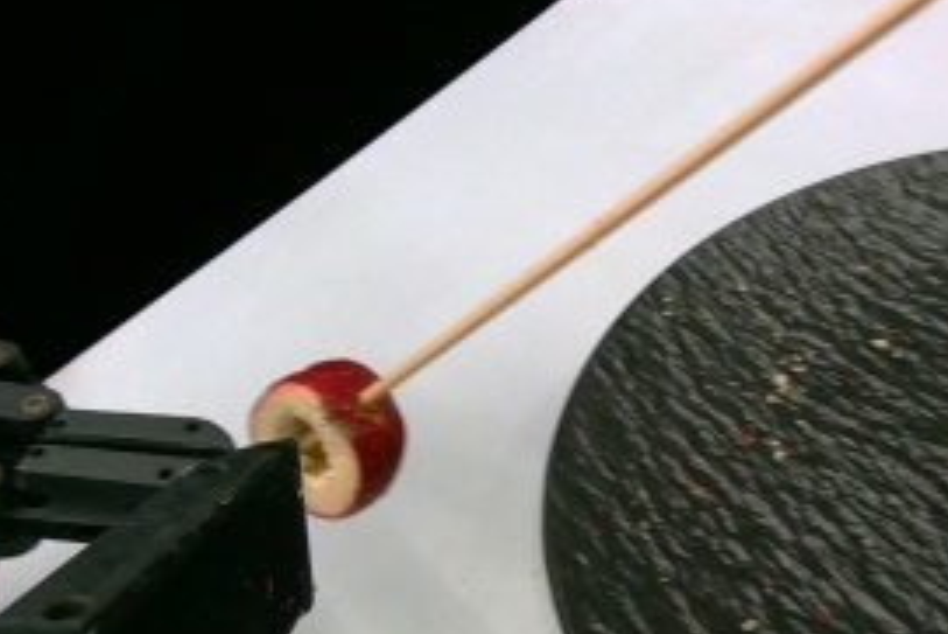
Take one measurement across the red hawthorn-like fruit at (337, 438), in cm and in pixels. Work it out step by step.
True size ≈ 2.7 cm
Edge pixels: (289, 375), (379, 492)
Apparent size = √((379 - 289)² + (492 - 375)²) = 148 px
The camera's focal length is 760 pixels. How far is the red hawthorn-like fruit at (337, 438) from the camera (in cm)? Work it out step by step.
Depth = focal length · true size / apparent size = 760 · 2.7 / 148 = 13.9 cm
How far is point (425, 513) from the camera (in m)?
0.256
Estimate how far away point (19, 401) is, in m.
0.164
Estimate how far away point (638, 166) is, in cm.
34.3
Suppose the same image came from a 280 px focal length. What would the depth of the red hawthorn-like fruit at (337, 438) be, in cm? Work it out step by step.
Depth = focal length · true size / apparent size = 280 · 2.7 / 148 = 5.1 cm
